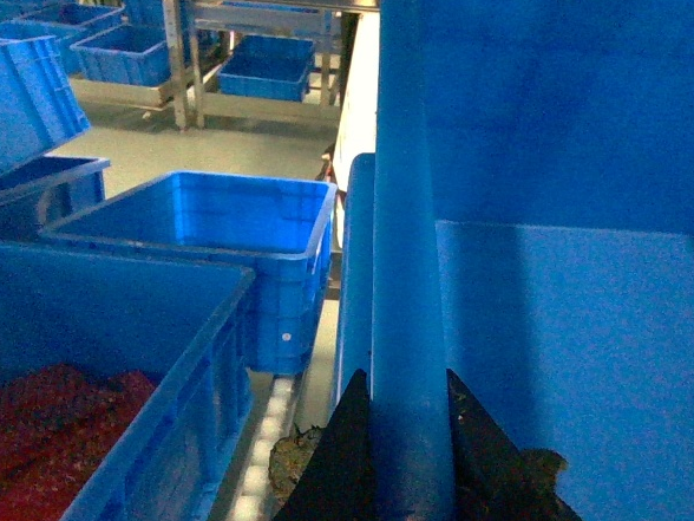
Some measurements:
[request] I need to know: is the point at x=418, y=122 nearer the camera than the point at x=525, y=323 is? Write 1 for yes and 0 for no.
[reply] 1
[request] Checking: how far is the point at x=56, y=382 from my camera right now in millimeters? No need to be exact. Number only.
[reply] 522
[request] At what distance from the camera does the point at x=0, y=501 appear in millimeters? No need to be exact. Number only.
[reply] 379
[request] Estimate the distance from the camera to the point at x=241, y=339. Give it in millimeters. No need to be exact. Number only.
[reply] 496
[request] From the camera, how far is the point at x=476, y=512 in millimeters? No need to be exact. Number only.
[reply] 66
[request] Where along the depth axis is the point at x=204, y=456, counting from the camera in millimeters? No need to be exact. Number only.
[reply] 426
